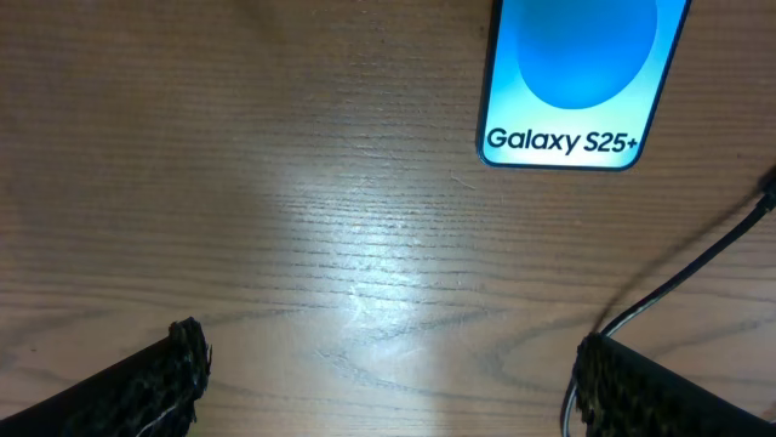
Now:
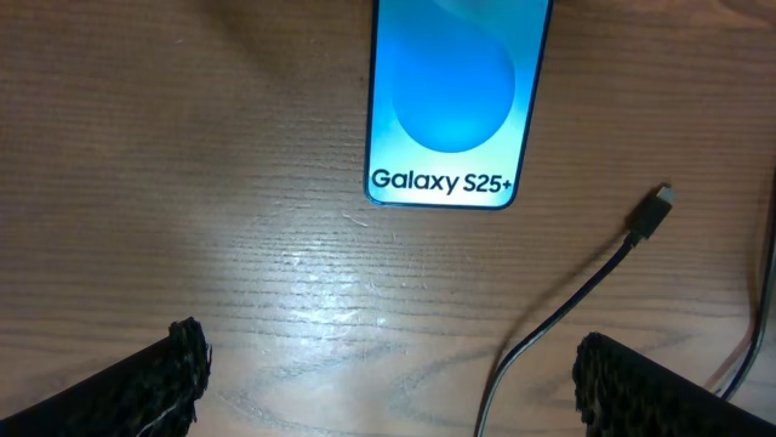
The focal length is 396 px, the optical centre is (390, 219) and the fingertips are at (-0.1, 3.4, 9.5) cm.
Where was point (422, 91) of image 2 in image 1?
[549, 41]
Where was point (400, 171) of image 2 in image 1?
[518, 130]
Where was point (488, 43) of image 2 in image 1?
out of view
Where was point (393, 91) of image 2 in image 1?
[518, 43]
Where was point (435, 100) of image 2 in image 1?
[563, 51]
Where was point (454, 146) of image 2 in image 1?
[578, 102]
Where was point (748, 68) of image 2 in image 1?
out of view
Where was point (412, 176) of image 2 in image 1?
[530, 135]
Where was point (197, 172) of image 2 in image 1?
[306, 134]
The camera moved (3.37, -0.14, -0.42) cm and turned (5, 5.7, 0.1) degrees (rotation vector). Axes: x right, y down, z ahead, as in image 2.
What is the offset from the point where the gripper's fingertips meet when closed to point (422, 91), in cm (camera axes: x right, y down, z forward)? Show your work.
Same point in image 1: (549, 41)
Lens distortion: small
With the camera's turn undone = (549, 41) rotated by (-5, -5.7, -0.1) degrees = (500, 86)
Parallax in x = 500 - 422 = 78 px
Pixels from centre = 500 - 390 = 110 px
Depth = (focal length * move right - pixels from centre * move ahead) / parallax = (396 * 3.37 - 110 * (-0.42)) / 78 = (1334.52 - (-46.2)) / 78 = 1380.72 / 78 = 17.7 cm
Right of the camera = (x - centre x) * depth / focal length = (422 - 390) * 17.7 / 396 = 1.4 cm
Down from the camera = (y - centre y) * depth / focal length = (91 - 219) * 17.7 / 396 = -5.7 cm
Offset = (right, down, depth) - fingertips = (1.4, -5.7, 17.7) - (-0.1, 3.4, 9.5) = (1.5, -9.1, 8.2) cm
Between the fingers? no
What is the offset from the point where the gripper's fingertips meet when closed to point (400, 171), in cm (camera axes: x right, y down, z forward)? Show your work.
Same point in image 1: (518, 130)
Lens distortion: small
With the camera's turn undone = (518, 130) rotated by (-5, -5.7, -0.1) degrees = (474, 167)
Parallax in x = 474 - 400 = 74 px
Pixels from centre = 474 - 390 = 84 px
Depth = (focal length * move right - pixels from centre * move ahead) / parallax = (396 * 3.37 - 84 * (-0.42)) / 74 = (1334.52 - (-35.28)) / 74 = 1369.8 / 74 = 18.5 cm
Right of the camera = (x - centre x) * depth / focal length = (400 - 390) * 18.5 / 396 = 0.5 cm
Down from the camera = (y - centre y) * depth / focal length = (171 - 219) * 18.5 / 396 = -2.2 cm
Offset = (right, down, depth) - fingertips = (0.5, -2.2, 18.5) - (-0.1, 3.4, 9.5) = (0.6, -5.6, 9.0) cm
Between the fingers? no
